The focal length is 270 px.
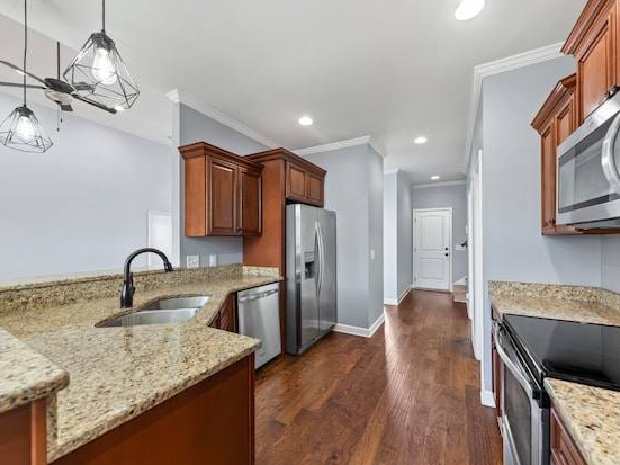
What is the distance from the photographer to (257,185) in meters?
3.22

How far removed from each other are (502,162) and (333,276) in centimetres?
233

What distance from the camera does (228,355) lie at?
96 cm

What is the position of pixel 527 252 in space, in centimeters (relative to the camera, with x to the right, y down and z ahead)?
(165, 15, 199)

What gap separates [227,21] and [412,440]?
305 cm

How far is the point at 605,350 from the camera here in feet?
3.43

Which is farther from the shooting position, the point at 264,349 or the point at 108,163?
the point at 108,163

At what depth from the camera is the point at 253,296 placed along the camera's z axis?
2620 millimetres

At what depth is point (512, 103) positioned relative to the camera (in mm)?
2071

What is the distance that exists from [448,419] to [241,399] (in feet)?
5.74

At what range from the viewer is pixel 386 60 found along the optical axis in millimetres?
2156

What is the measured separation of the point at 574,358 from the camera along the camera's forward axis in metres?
0.99

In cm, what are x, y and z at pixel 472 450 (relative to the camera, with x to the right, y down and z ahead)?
(103, 138, 167)

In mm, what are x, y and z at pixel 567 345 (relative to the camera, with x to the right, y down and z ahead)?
(1099, 479, 1107)

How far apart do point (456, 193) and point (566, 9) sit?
5213 millimetres

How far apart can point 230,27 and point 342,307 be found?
3.32 meters

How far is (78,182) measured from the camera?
3.70m

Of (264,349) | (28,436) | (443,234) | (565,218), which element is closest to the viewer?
(28,436)

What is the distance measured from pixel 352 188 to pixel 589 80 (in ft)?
8.77

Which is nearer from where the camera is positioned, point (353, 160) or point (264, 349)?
point (264, 349)

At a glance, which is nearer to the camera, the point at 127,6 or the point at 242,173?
the point at 127,6

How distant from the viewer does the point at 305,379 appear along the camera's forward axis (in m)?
2.55

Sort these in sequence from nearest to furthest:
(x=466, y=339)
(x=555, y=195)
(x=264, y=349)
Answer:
(x=555, y=195) → (x=264, y=349) → (x=466, y=339)
